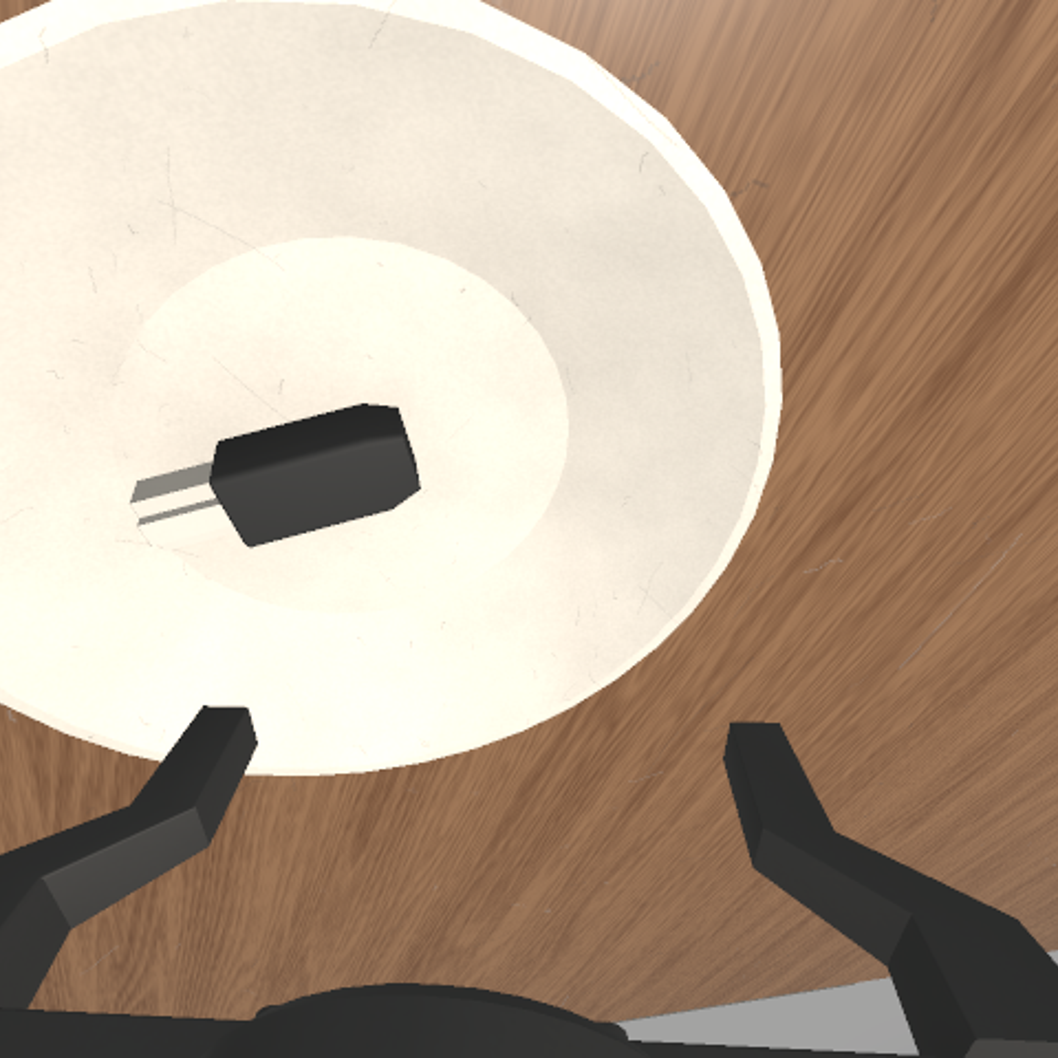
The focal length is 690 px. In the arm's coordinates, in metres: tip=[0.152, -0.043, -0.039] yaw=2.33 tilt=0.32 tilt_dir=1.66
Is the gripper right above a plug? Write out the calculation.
Plug: at (285, 481)
Where the gripper would land: (453, 576)
Gap right in the picture ≈ -0.027 m
Gap up in the picture ≈ 0.042 m
Picture right, in the arm's axes = (cos(yaw), sin(yaw)) = (cos(2.33), sin(2.33)) = (-0.688, 0.725)
Picture up, in the arm's axes = (-sin(yaw), cos(yaw)) = (-0.725, -0.688)
Move = gap right × picture right + gap up × picture up = -0.027 × (-0.688, 0.725) + 0.042 × (-0.725, -0.688) = (-0.012, -0.048) m
Goal = tip + move = (0.152, -0.043) + (-0.012, -0.048) = (0.140, -0.091) m
Distance to move = √((-0.012)² + (-0.048)²) = 0.049 m
Lined up (within 0.02 m)? 0.049 ≥ 0.02, so no
